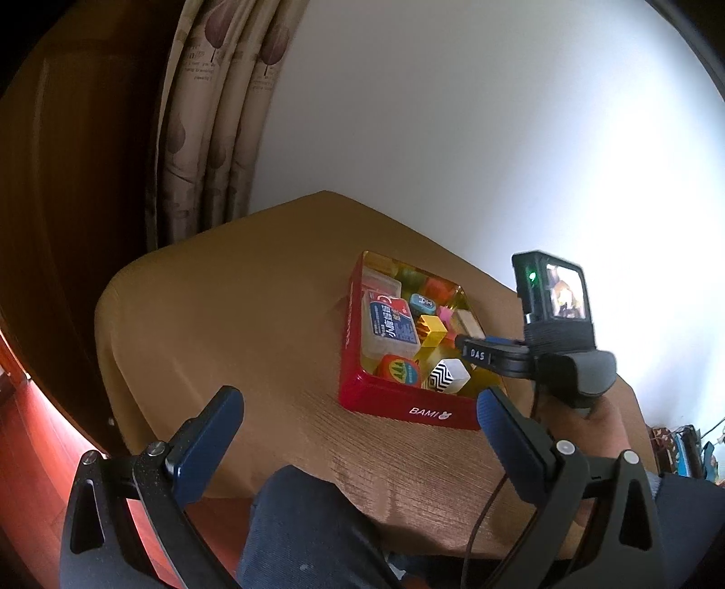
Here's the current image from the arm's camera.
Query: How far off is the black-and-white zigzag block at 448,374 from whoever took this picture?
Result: 30.6 cm
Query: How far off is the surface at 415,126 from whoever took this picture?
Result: 59.8 cm
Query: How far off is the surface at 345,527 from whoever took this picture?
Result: 18.7 cm
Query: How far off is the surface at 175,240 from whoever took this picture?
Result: 62.1 cm
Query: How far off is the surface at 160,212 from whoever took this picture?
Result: 55.6 cm
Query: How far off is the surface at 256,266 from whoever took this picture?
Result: 38.2 cm
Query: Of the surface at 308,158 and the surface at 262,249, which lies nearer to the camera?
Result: The surface at 262,249
